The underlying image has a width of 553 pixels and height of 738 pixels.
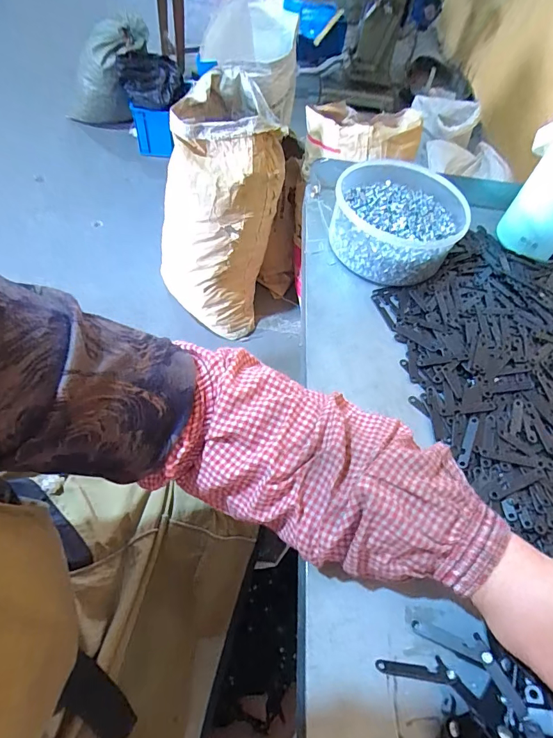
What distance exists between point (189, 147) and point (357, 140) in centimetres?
45.1

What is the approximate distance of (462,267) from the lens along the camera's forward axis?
50.7 cm

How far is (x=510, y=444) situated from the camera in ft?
1.201

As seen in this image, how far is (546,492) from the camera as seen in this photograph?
0.344 metres

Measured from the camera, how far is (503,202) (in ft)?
1.811

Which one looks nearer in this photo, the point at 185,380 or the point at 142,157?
the point at 185,380

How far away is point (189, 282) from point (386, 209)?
91.6 centimetres

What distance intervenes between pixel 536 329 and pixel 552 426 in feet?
0.393

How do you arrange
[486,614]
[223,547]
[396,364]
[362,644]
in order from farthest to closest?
[223,547] → [396,364] → [362,644] → [486,614]

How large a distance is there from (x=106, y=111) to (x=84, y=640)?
2.271m

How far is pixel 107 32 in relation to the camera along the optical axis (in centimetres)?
166.3

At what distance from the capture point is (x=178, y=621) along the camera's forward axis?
467 mm

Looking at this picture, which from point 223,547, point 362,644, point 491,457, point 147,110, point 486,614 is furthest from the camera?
point 147,110

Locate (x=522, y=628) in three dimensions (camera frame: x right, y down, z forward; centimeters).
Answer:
(13.9, 14.6, 23.5)

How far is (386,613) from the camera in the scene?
296 millimetres

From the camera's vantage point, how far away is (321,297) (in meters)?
0.463

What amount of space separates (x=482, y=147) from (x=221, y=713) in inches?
90.92

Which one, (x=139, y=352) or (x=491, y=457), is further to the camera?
(x=491, y=457)

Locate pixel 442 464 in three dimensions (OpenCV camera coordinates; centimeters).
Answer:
(11.3, 6.5, 28.4)

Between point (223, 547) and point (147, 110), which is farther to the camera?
point (147, 110)

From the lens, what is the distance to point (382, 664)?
278 mm

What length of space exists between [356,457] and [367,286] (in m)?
0.253

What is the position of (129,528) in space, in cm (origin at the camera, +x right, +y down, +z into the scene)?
(-15.6, 17.0, 44.4)
